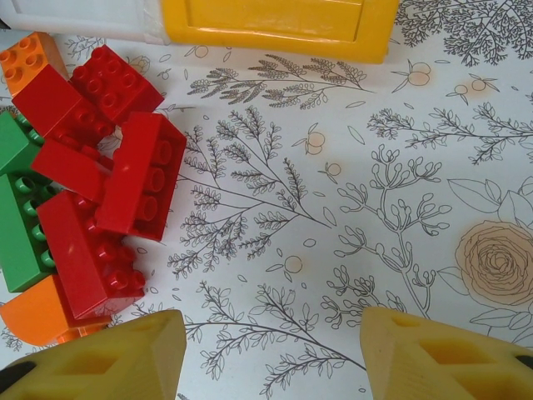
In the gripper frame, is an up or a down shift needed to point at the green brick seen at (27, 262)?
down
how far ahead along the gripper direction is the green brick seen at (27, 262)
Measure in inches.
2.5 inches
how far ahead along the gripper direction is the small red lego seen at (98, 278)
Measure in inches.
2.1 inches
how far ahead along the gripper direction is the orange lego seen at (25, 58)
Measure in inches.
6.3 inches
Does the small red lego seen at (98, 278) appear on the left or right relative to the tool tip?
left
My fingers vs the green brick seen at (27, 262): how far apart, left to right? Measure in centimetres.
12.2 centimetres left
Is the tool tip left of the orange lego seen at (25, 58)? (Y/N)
N
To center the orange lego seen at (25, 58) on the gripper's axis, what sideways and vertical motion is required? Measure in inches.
6.3 inches left and 2.6 inches up
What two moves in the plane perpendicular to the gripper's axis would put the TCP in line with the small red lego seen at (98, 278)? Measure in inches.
3.2 inches left and 1.0 inches down
